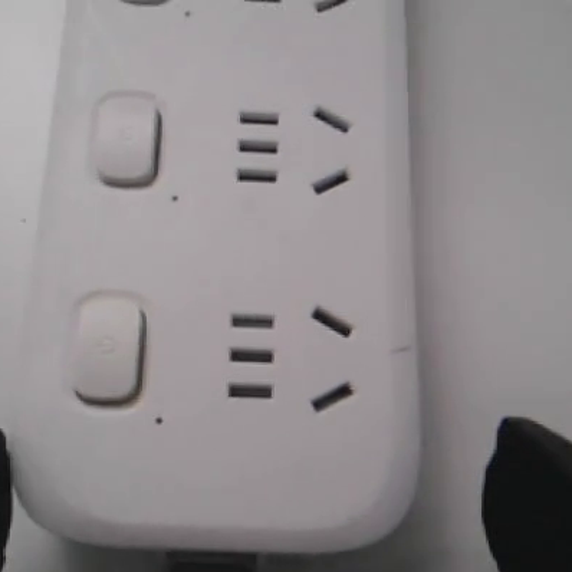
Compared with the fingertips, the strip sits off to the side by 0.004 m to the left.
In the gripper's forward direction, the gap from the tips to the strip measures 0.021 m.
